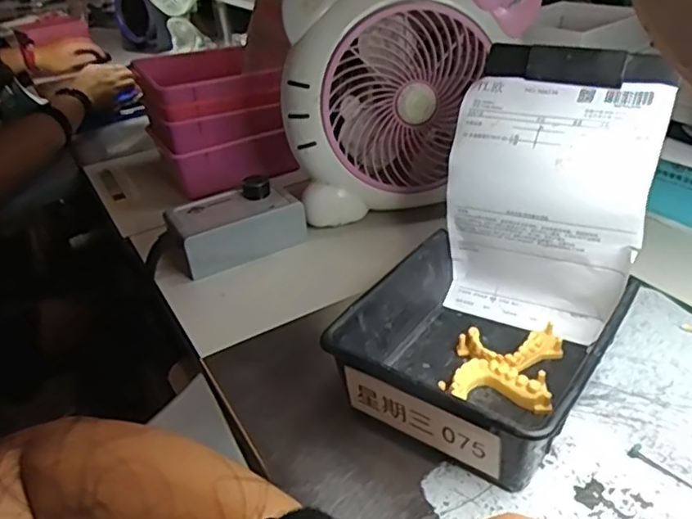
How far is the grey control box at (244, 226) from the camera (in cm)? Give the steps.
Endpoints: (177, 246), (303, 205)
Real size ≈ 14.1 cm
Apparent size = sqrt((303 - 177)^2 + (246 - 205)^2) = 133 px
Focal length ≈ 600 px
Distance from the camera = focal length * real size / apparent size = 600 * 14.1 / 133 = 63.6 cm
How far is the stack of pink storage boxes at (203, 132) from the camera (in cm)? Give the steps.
Endpoints: (191, 51), (229, 189)
Real size ≈ 18.5 cm
Apparent size = sqrt((229 - 191)^2 + (189 - 51)^2) = 143 px
Distance from the camera = focal length * real size / apparent size = 600 * 18.5 / 143 = 77.6 cm
